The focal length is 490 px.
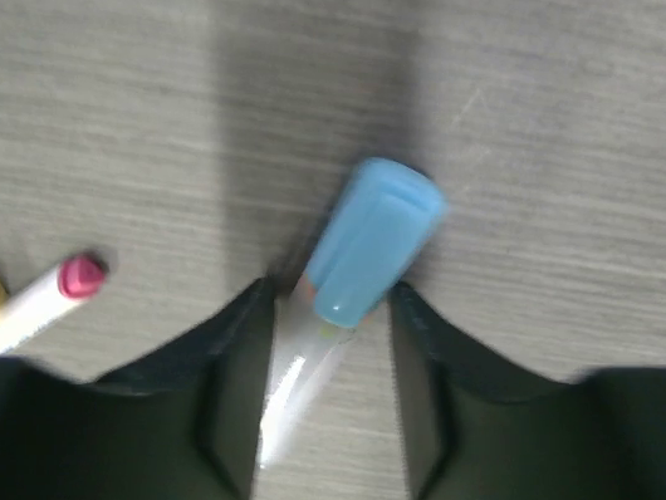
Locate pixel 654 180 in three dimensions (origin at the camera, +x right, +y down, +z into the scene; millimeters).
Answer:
(88, -19, 131)

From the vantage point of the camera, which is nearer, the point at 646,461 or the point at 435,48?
the point at 646,461

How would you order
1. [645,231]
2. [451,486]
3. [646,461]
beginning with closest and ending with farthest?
[646,461], [451,486], [645,231]

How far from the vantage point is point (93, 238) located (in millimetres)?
146

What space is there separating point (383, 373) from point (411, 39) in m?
0.106

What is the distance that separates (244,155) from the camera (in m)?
0.132

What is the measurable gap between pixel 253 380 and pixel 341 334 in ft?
0.135

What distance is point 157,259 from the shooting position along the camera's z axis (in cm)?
14.9

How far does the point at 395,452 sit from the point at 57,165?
0.150 meters

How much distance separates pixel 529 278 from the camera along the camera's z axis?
0.148m

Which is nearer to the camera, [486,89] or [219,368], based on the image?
[219,368]

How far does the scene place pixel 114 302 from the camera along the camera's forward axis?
0.157 metres

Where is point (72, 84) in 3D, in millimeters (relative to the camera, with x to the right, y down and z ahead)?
(-67, -42, 124)

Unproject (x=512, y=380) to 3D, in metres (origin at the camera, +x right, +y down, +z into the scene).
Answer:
(0.027, 0.020, 0.075)

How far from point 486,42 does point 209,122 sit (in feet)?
0.238

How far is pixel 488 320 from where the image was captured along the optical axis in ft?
0.511

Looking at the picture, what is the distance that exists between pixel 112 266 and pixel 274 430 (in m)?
0.075

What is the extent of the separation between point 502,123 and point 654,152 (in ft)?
0.138

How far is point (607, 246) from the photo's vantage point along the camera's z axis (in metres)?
0.141

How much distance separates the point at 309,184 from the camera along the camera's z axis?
0.135 meters

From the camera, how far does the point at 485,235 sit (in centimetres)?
14.1

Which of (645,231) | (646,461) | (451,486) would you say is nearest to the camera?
(646,461)

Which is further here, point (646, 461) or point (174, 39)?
point (174, 39)
